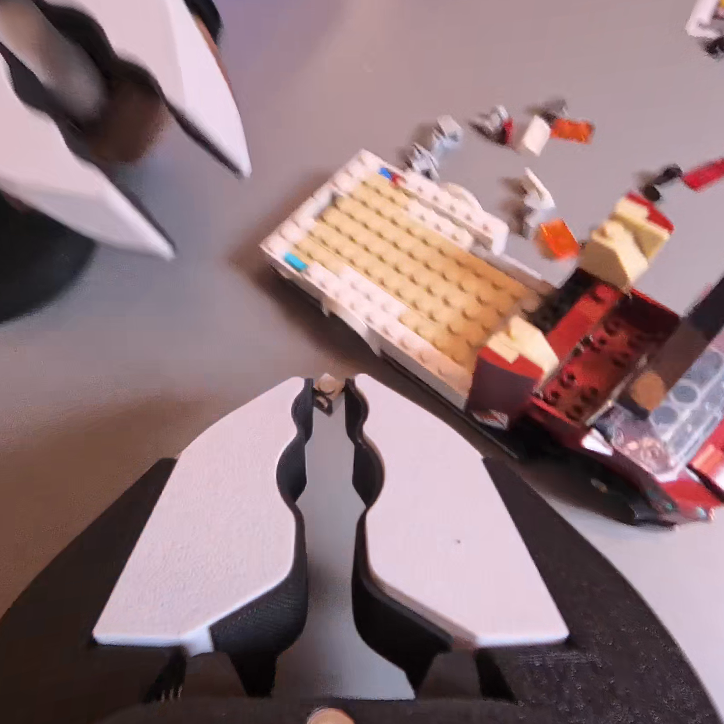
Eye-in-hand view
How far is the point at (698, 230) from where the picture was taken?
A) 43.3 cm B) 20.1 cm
B
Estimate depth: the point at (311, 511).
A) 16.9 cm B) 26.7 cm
A
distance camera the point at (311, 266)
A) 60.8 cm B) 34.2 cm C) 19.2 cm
C
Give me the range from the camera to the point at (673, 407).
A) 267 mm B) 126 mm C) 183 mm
B
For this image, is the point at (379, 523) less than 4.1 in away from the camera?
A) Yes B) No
A
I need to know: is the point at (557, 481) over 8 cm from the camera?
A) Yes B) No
A
